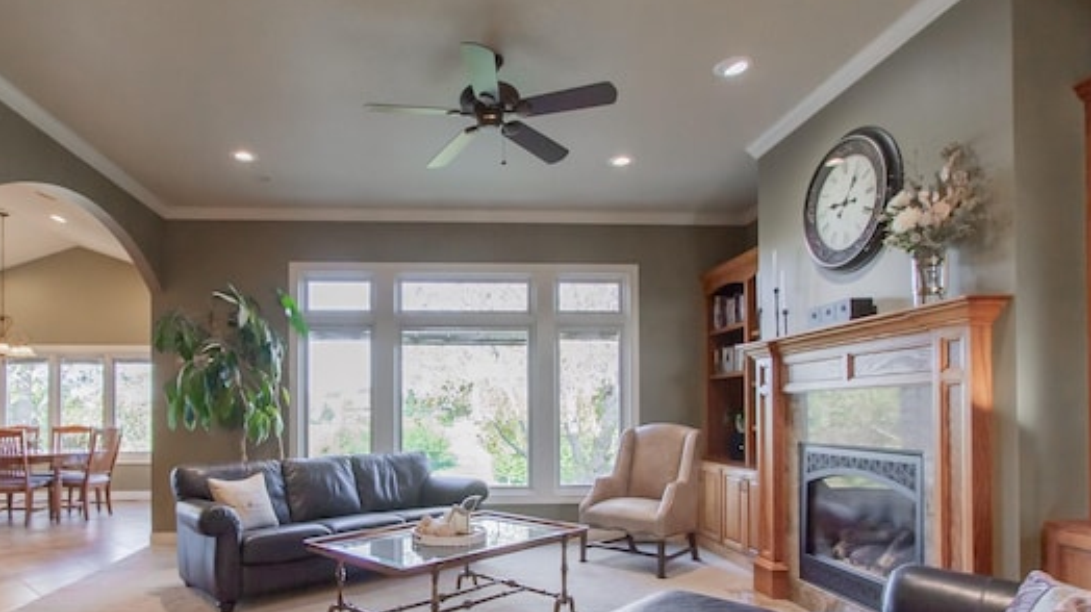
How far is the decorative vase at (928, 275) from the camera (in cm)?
299.2
